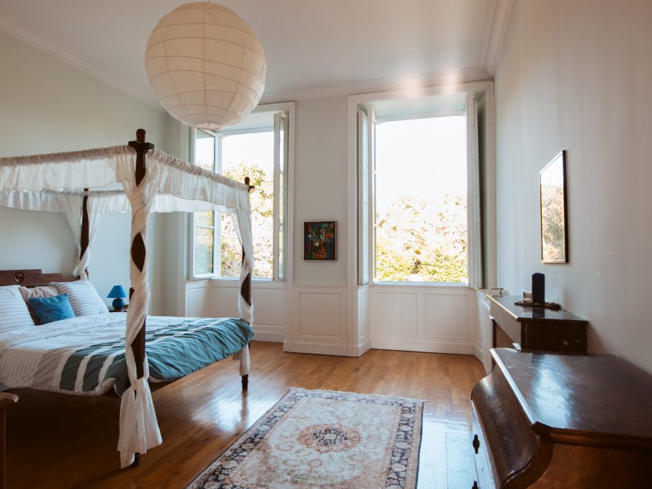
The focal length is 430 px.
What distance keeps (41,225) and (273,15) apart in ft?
10.3

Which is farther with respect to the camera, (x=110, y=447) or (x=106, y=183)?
(x=106, y=183)

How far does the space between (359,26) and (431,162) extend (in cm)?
234

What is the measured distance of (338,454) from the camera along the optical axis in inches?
105

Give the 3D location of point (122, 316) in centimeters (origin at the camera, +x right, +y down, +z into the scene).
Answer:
(-199, 70, 409)

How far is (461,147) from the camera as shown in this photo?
19.0 feet

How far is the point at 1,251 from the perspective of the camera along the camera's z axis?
392 centimetres

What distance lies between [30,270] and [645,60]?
16.1ft

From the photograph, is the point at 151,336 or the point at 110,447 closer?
the point at 110,447

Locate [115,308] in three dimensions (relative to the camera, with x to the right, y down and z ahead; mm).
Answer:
(-2426, 742, 4832)

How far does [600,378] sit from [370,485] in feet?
4.56

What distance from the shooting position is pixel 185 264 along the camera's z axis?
19.9 ft

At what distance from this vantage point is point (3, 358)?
2.82 meters

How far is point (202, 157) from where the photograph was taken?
626 cm

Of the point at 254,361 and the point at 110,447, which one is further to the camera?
the point at 254,361

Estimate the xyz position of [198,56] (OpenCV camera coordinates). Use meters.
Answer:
(-0.68, -1.00, 2.25)

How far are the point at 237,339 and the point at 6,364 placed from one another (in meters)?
1.71

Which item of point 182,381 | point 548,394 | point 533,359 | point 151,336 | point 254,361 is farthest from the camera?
point 254,361

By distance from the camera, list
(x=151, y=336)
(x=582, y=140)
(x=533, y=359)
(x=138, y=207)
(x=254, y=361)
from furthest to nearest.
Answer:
(x=254, y=361) → (x=151, y=336) → (x=138, y=207) → (x=582, y=140) → (x=533, y=359)

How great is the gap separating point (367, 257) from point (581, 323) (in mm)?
3740

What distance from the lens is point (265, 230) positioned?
6529mm

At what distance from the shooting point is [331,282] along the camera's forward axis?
5510 mm

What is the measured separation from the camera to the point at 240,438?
9.45 feet
